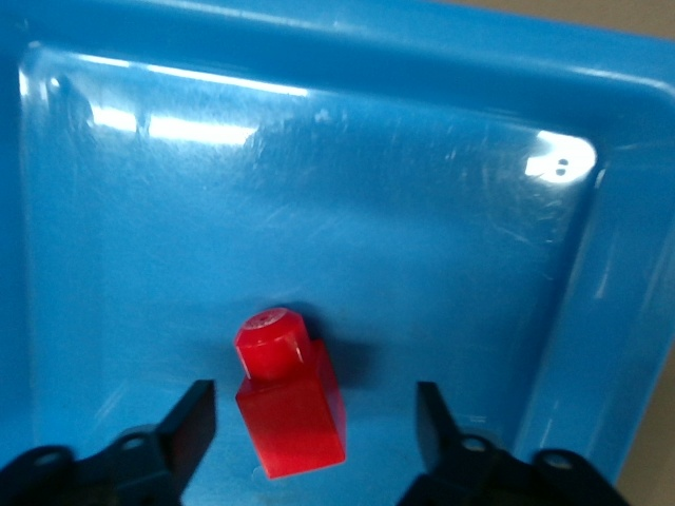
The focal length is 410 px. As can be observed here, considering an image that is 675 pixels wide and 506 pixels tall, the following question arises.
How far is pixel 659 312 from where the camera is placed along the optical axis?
0.137m

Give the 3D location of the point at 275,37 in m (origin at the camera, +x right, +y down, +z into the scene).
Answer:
(-0.019, -0.064, 0.119)

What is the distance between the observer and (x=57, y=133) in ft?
0.488

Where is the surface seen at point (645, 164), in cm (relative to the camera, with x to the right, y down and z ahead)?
(10.3, -3.1, 13.6)

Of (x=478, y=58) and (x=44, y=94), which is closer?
(x=478, y=58)

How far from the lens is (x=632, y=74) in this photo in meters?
0.115

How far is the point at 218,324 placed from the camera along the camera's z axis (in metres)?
0.169

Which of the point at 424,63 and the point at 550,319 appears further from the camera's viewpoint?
the point at 550,319

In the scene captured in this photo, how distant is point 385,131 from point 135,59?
0.298 ft

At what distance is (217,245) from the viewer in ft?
0.526

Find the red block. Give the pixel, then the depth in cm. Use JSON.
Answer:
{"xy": [287, 406], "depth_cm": 14.4}

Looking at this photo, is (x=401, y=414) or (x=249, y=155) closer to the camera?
(x=249, y=155)

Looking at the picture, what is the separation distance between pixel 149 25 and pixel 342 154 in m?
0.072

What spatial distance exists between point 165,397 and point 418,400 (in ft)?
0.362

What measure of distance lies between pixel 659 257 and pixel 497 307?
5.7 cm

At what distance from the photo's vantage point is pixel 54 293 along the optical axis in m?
0.165

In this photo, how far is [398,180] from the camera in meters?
0.154

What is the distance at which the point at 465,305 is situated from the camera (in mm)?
167
